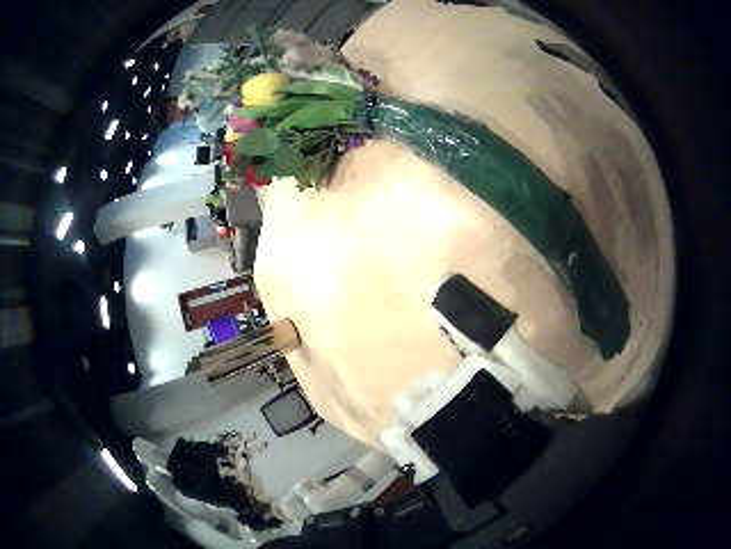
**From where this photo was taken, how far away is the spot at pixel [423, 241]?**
From where the picture was taken, the spot at pixel [423, 241] is about 15.7 cm away.

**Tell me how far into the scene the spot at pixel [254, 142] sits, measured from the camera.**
The spot at pixel [254, 142] is at a depth of 13.0 cm.

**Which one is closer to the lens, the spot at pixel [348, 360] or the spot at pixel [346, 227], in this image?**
Between the spot at pixel [348, 360] and the spot at pixel [346, 227], the one closer to the camera is the spot at pixel [346, 227].

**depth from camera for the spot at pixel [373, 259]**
In camera coordinates, the spot at pixel [373, 259] has a depth of 20.7 cm.

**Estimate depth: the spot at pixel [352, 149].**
From where the picture was taken, the spot at pixel [352, 149] is about 18.8 cm away.

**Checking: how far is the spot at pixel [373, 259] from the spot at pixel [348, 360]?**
The actual distance between the spot at pixel [373, 259] and the spot at pixel [348, 360] is close to 21.2 cm.

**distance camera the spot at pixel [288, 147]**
The camera sees the spot at pixel [288, 147] at a depth of 14.9 cm.

